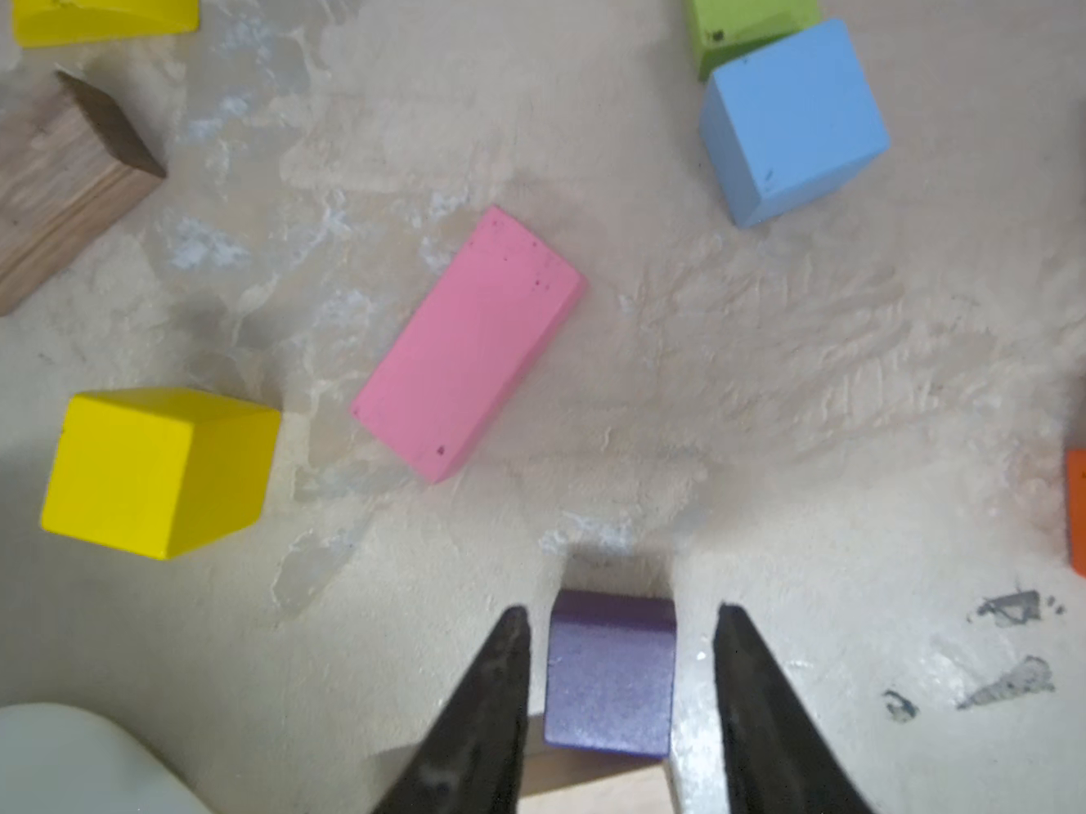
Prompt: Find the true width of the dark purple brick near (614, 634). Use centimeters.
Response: Best guess: 3.0 centimeters.

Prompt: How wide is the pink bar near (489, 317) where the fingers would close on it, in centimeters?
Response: 3.1 centimeters or so.

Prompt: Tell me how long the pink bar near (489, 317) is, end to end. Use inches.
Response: Approximately 2.4 inches.

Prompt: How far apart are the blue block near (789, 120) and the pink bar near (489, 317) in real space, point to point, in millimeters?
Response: About 82 millimeters apart.

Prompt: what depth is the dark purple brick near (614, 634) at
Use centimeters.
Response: The dark purple brick near (614, 634) sits about 13.1 centimeters away.

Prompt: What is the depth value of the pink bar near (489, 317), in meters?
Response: Depth: 0.137 meters.

